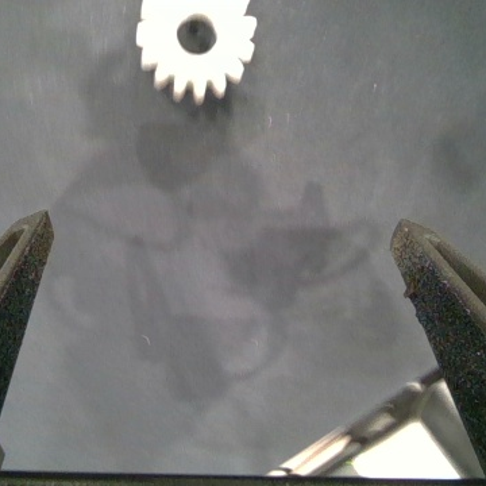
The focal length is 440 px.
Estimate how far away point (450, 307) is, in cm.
9.4
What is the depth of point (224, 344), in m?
0.23
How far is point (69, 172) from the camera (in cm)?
19.1
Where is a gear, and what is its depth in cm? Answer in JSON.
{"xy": [193, 33], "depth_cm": 16.5}
